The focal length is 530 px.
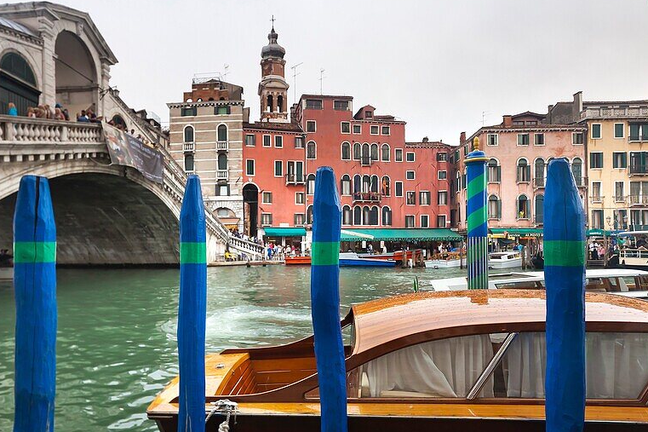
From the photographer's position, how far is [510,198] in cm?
3517

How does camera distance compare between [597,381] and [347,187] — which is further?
[347,187]

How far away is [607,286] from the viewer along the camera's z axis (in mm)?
8939

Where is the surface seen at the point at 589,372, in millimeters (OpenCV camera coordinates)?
(1575, 935, 3226)

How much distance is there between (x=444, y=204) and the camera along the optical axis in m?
38.8

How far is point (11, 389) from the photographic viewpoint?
18.8 feet

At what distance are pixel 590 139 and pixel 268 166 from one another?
66.0 feet

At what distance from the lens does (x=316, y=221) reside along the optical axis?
116 inches

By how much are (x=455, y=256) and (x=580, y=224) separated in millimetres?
29732

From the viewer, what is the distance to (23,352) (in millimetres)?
3086

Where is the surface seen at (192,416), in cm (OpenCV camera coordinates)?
(-77, 116, 300)

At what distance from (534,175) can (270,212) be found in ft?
56.2

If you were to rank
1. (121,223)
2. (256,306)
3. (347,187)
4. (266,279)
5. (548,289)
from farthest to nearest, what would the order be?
(347,187) > (121,223) > (266,279) > (256,306) > (548,289)

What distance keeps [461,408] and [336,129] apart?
115 ft

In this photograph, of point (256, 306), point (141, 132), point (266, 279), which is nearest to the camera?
point (256, 306)

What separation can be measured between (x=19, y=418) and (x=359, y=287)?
49.9 ft

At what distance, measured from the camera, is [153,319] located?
35.3ft

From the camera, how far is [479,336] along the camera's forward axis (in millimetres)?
3243

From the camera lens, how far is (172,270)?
2528 cm

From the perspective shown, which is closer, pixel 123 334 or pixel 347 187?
pixel 123 334

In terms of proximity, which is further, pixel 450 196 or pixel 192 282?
pixel 450 196

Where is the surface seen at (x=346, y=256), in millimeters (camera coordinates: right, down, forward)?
(1216, 2235, 28956)

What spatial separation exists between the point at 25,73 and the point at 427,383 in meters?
18.5
